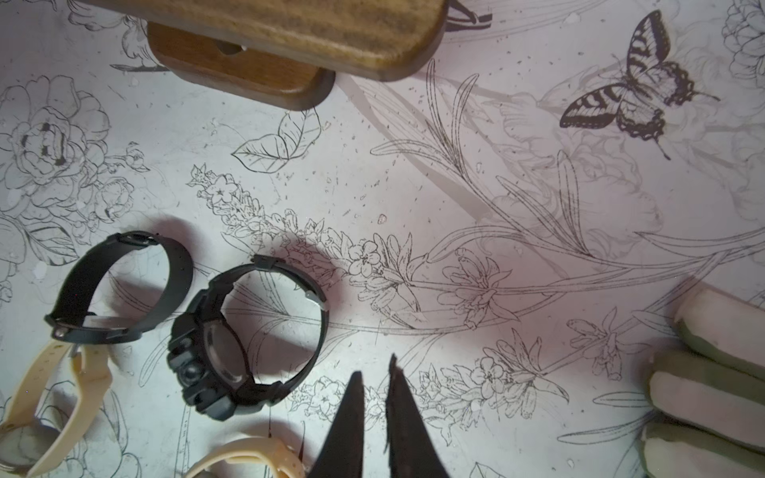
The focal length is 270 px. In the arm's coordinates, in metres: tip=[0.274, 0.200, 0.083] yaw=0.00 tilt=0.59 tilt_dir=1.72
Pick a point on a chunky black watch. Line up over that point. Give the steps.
Chunky black watch: at (244, 331)
Spot straight below the gripper: (388, 335)
Gap right in the picture ≈ -0.096 m
Gap up in the picture ≈ -0.001 m
Picture right, in the arm's axes = (cos(yaw), sin(yaw)) = (cos(0.00), sin(0.00)) = (1.000, 0.000)
Picture up, in the arm's axes = (-sin(yaw), cos(yaw)) = (0.000, 1.000)
Move = gap right × picture right + gap up × picture up = -0.096 × (1.000, 0.000) + (-0.001) × (0.000, 1.000) = (-0.096, -0.001) m
Target = tip + move = (0.274, 0.200) + (-0.096, -0.001) = (0.178, 0.199) m
Distance to move = √((-0.096)² + (-0.001)²) = 0.096 m
Lined up before the move (within 0.02 m)? 0.096 ≥ 0.02, so no
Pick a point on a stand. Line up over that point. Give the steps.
Stand: at (290, 30)
Spot straight below the gripper: (388, 335)
Gap right in the picture ≈ -0.035 m
Gap up in the picture ≈ 0.126 m
Picture right, in the arm's axes = (cos(yaw), sin(yaw)) = (cos(0.00), sin(0.00)) = (1.000, 0.000)
Picture up, in the arm's axes = (-sin(yaw), cos(yaw)) = (0.000, 1.000)
Move = gap right × picture right + gap up × picture up = -0.035 × (1.000, 0.000) + 0.126 × (0.000, 1.000) = (-0.035, 0.126) m
Target = tip + move = (0.274, 0.200) + (-0.035, 0.126) = (0.239, 0.326) m
Distance to move = √((-0.035)² + 0.126²) = 0.131 m
Lined up before the move (within 0.02 m)? 0.131 ≥ 0.02, so no
